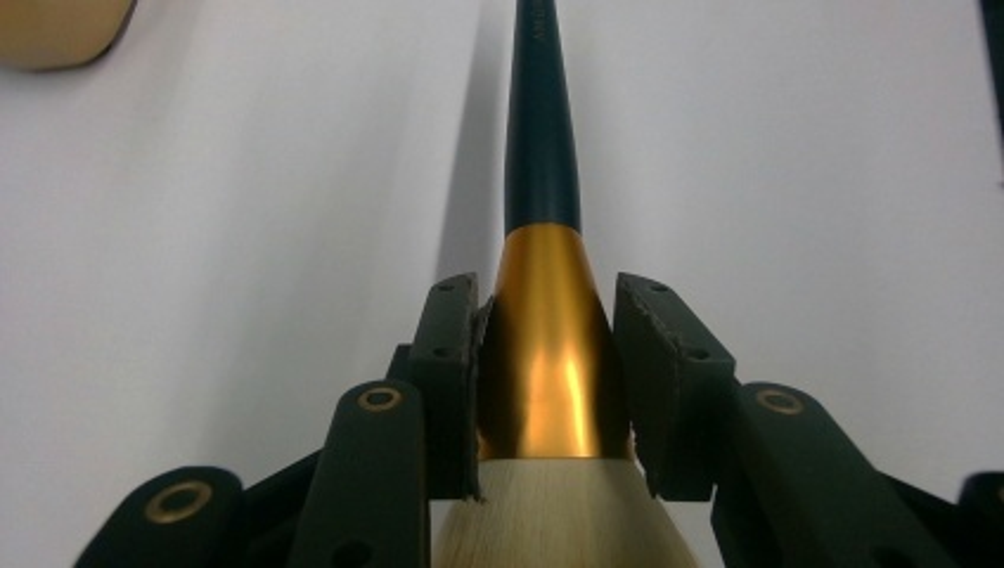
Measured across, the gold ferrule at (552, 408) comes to 0.8 inches.
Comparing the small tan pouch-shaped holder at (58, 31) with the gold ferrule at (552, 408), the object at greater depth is the small tan pouch-shaped holder.
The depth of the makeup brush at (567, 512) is 2.5 inches.
